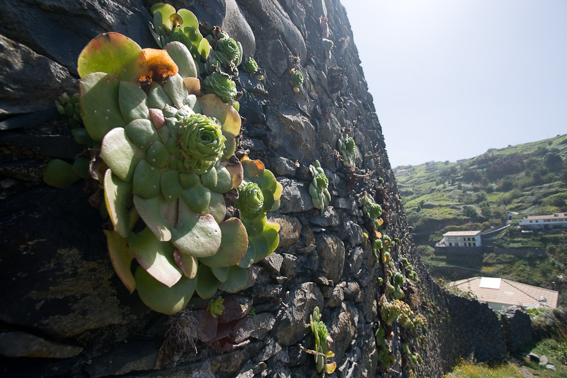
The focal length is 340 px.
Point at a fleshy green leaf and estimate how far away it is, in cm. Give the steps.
Pixel: (113, 58)
Edge pixels: (80, 53), (147, 62)
Apparent span = √((147 − 80)² + (62 − 53)²) = 68 px
True span ≈ 7.2 cm
Depth = focal length × true span ÷ apparent span = 340 × 7.2 ÷ 68 = 36.0 cm
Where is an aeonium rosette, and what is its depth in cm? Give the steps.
Pixel: (200, 142)
Edge pixels: (197, 114), (202, 173)
Apparent span = √((202 − 197)² + (173 − 114)²) = 59 px
True span ≈ 6.7 cm
Depth = focal length × true span ÷ apparent span = 340 × 6.7 ÷ 59 = 38.6 cm
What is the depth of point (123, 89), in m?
0.37
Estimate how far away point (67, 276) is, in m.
0.35
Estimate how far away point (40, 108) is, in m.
0.37
